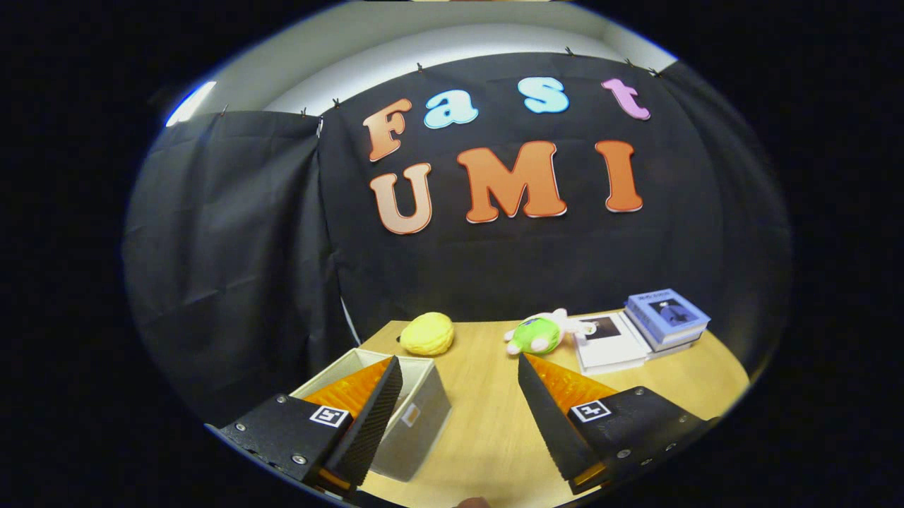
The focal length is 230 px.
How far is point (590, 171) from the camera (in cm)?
66.9
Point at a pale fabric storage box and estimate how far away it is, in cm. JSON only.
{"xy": [421, 410], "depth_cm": 26.7}
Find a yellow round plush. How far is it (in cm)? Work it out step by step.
Position in the image: (428, 334)
Edge pixels: (403, 329), (453, 336)
Span in the image = √((453 − 403)² + (336 − 329)²) = 50 px
True span ≈ 14.1 cm
Distance from the camera = focal length × true span / span in the image = 230 × 14.1 / 50 = 64.9 cm
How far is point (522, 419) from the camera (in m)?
0.32
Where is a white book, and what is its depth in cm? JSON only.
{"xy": [613, 350], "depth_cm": 40.5}
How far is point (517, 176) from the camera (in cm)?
75.6
